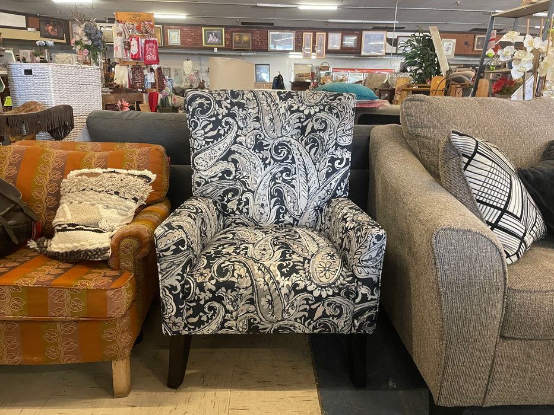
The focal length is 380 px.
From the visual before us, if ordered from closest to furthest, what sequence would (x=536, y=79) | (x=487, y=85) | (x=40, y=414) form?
(x=40, y=414)
(x=536, y=79)
(x=487, y=85)

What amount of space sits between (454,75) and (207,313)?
102 inches

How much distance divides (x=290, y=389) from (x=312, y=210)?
731mm

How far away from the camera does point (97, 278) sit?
120 cm

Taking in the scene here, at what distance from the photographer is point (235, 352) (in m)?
1.56

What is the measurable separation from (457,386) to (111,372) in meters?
1.19

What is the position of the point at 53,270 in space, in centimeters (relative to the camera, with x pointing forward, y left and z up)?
(124, 72, -21)

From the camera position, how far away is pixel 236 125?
5.40ft

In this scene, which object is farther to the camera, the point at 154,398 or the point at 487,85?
the point at 487,85

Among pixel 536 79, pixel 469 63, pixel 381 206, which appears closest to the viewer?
pixel 381 206

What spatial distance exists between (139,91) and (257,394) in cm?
347

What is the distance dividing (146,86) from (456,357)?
3889 millimetres

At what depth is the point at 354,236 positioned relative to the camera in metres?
1.29

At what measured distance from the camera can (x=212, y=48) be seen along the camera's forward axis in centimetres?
923

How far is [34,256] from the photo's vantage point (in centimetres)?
136

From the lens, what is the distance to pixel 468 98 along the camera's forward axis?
5.49 feet

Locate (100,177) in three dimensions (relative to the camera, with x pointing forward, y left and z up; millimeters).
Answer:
(1439, 666, 113)

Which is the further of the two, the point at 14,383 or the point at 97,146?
the point at 97,146

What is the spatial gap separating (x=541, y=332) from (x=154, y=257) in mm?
1353

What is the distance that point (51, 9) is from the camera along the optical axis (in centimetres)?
801

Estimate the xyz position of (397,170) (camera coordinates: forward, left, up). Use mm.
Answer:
(1463, -463, 142)

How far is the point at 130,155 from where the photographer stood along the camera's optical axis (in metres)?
1.61

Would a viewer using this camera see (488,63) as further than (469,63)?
No
